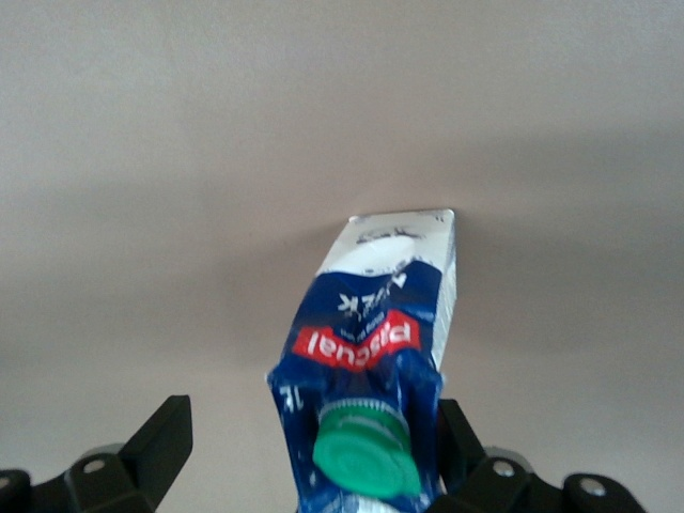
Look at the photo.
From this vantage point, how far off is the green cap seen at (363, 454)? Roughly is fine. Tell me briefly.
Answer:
Roughly 0.13 m from the viewpoint.
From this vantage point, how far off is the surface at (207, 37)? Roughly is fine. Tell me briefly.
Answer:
Roughly 0.26 m from the viewpoint.
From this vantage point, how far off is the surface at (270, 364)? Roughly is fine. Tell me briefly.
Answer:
Roughly 0.36 m from the viewpoint.
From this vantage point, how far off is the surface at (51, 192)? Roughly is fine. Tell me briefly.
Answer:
Roughly 0.31 m from the viewpoint.
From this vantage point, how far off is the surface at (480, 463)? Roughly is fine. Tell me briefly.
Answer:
Roughly 0.11 m from the viewpoint.
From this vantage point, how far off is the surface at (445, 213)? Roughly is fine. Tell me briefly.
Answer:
Roughly 0.29 m from the viewpoint.
